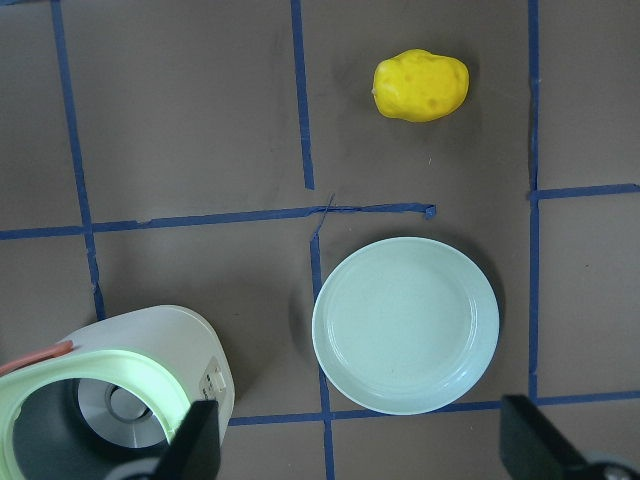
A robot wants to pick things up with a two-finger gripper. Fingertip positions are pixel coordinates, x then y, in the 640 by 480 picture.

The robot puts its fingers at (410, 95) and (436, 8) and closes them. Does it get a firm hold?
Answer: No

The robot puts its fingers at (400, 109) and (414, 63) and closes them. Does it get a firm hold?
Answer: No

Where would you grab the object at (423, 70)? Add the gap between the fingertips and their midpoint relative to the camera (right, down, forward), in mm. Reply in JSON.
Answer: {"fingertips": [[406, 132], [428, 43]], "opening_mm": 85, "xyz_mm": [89, -144, 449]}

